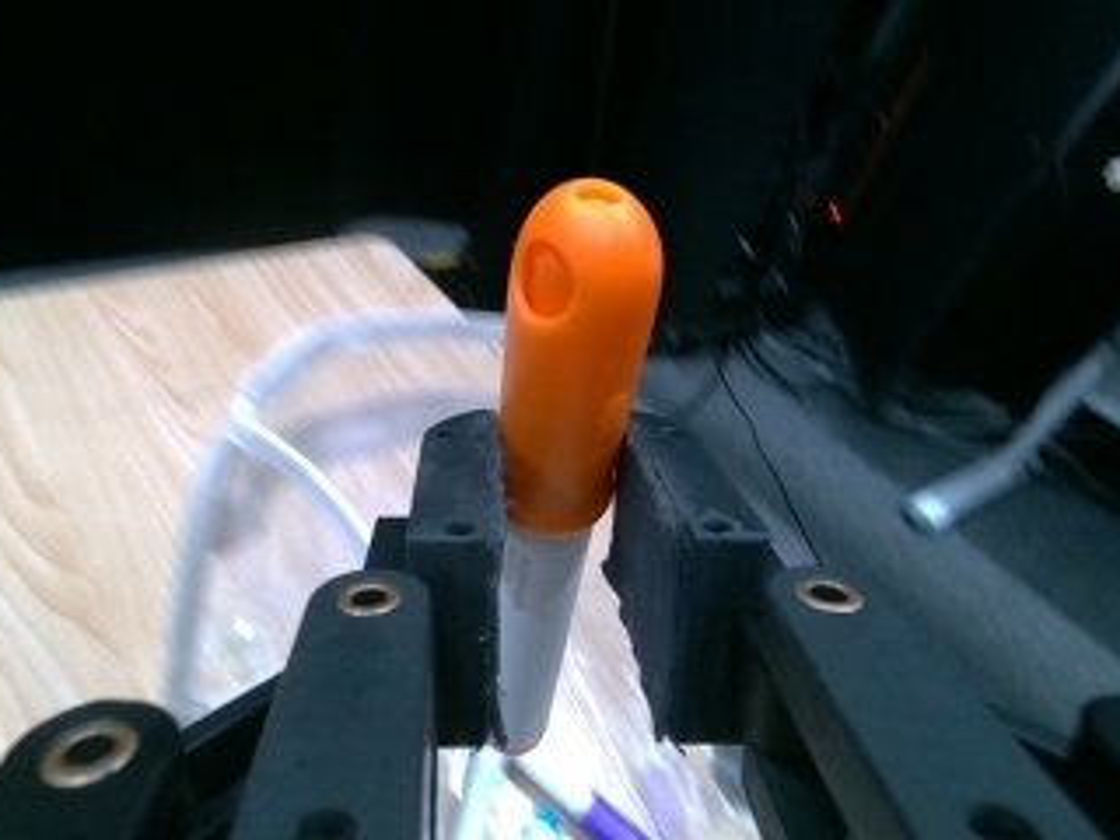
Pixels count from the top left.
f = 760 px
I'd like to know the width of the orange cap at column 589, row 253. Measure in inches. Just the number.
0.6
